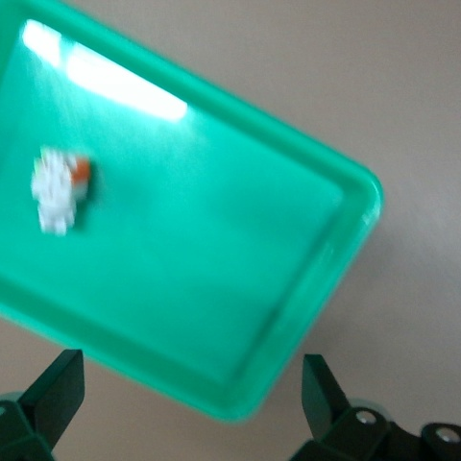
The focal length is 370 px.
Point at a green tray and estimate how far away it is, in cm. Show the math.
Pixel: (225, 259)
Edges: (55, 341), (196, 76)
Size in pixels = √((196 − 55)² + (341 − 76)²) = 300 px
Actual size ≈ 25.2 cm
Depth = focal length × actual size ÷ size in pixels = 370 × 25.2 ÷ 300 = 31.1 cm
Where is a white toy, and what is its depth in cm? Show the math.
Pixel: (59, 193)
Edges: (51, 233), (66, 151)
Size in pixels = √((66 − 51)² + (233 − 151)²) = 83 px
Actual size ≈ 6.8 cm
Depth = focal length × actual size ÷ size in pixels = 370 × 6.8 ÷ 83 = 30.3 cm
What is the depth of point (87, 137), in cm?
30.8
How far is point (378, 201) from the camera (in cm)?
28.7
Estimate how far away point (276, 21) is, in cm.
28.3
